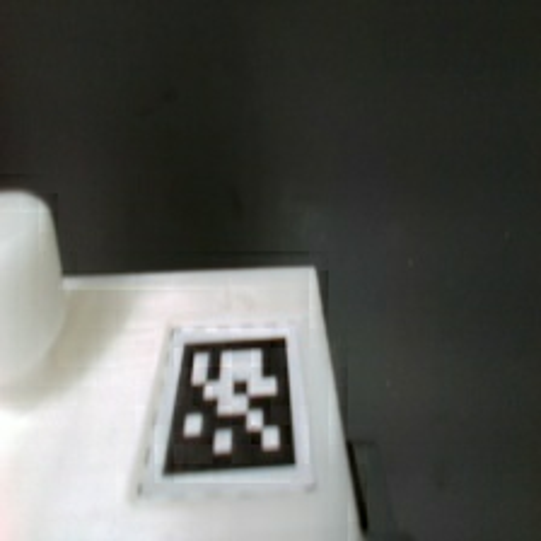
<question>Guess how far the surface at (433, 97) is from the lens. Reply in plain English.</question>
<answer>From the lens, the surface at (433, 97) is about 13.8cm away.</answer>
<question>Say the depth of the surface at (339, 201). Reply in plain English.</question>
<answer>The distance from the camera to the surface at (339, 201) is 14.6cm.</answer>
<question>How far are the surface at (433, 97) and the surface at (334, 237) from each other? Reply in plain English.</question>
<answer>The real-world distance between the surface at (433, 97) and the surface at (334, 237) is approximately 4.5cm.</answer>
<question>So how far is the surface at (170, 148) from the surface at (247, 259)? Reply in plain English.</question>
<answer>The vector from the surface at (170, 148) to the surface at (247, 259) has a length of 3.7cm.</answer>
<question>How far into the scene is the surface at (170, 148), counting from the camera? Reply in plain English.</question>
<answer>Measured from the camera, the surface at (170, 148) is 13.9cm away.</answer>
<question>How far into the scene is the surface at (83, 146), counting from the camera? Reply in plain English.</question>
<answer>Measured from the camera, the surface at (83, 146) is 13.8cm away.</answer>
